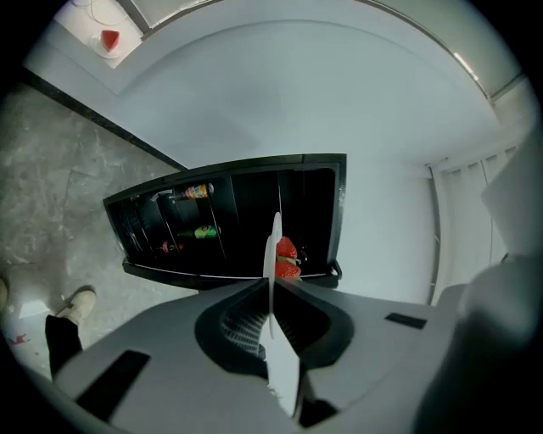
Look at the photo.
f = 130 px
| point x=339, y=274 depth | 0.361 m |
| point x=249, y=169–point x=342, y=186 distance | 0.235 m |
| more remote of point x=305, y=250 and point x=249, y=169 | point x=305, y=250 |
